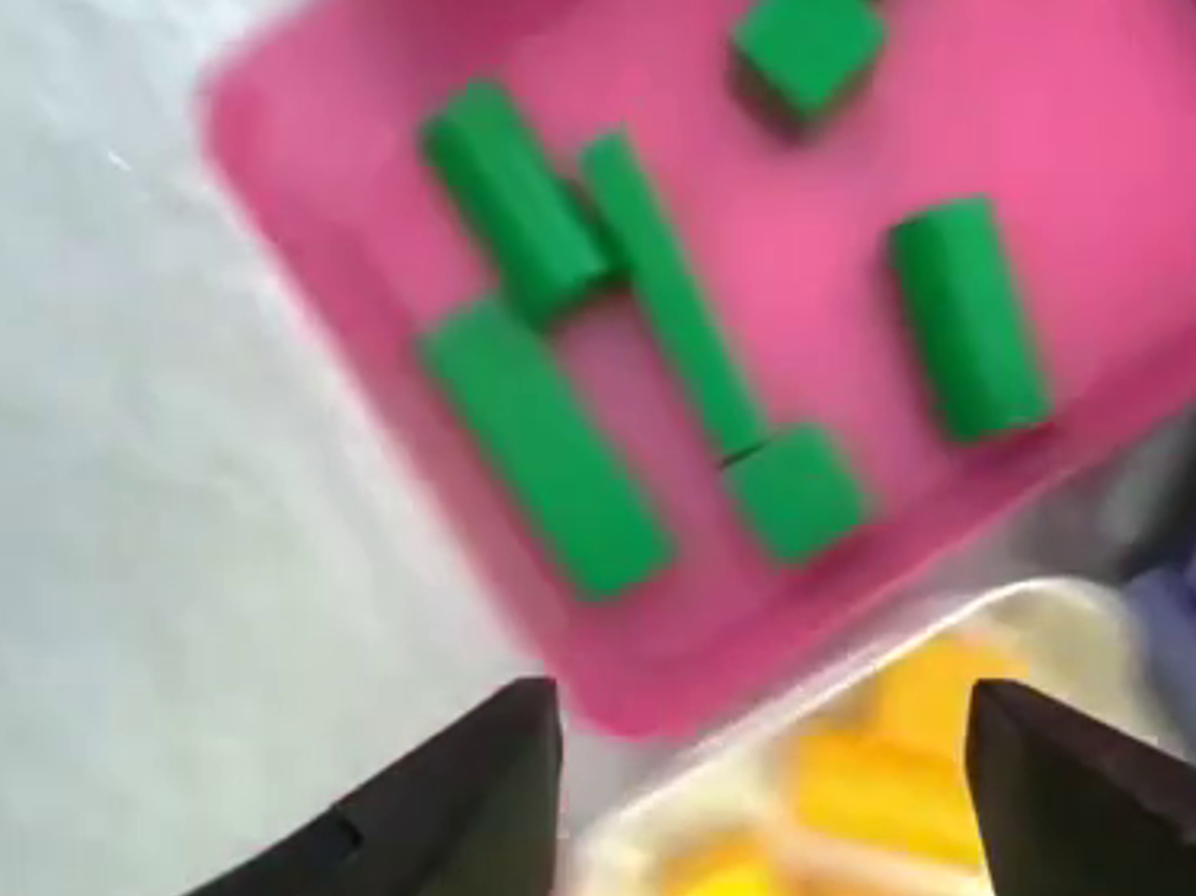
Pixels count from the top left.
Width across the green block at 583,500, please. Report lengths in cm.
2.9 centimeters.
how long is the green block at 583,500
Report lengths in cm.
8.8 centimeters.
